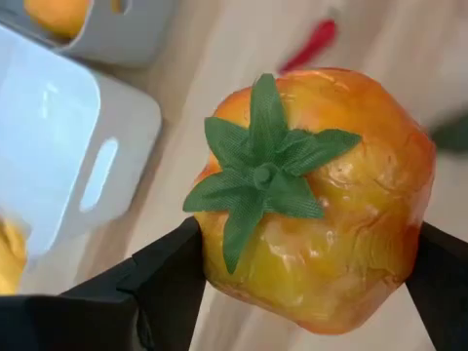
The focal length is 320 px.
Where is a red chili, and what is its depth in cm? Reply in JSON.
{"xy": [321, 40], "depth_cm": 23.2}
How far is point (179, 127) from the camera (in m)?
0.28
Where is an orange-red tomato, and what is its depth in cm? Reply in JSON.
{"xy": [323, 267], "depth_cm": 7.5}
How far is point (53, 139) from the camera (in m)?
0.31
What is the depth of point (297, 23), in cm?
24.4
